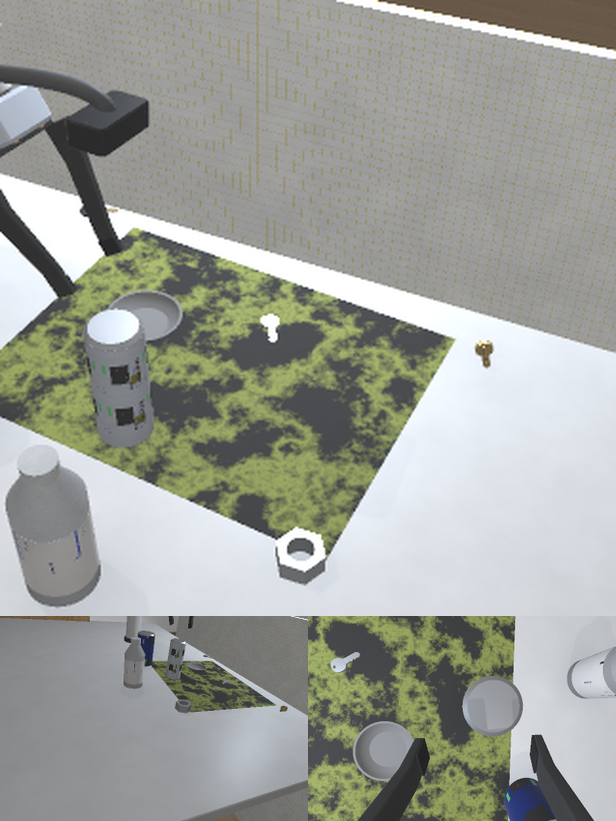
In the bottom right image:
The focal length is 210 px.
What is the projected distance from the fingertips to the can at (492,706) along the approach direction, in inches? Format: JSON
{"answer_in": 1.9}

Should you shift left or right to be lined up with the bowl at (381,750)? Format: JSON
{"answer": "left"}

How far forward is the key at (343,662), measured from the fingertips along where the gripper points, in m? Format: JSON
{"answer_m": 0.175}

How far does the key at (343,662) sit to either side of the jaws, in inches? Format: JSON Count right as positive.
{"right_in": -7.6}

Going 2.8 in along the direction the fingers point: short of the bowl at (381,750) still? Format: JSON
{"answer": true}

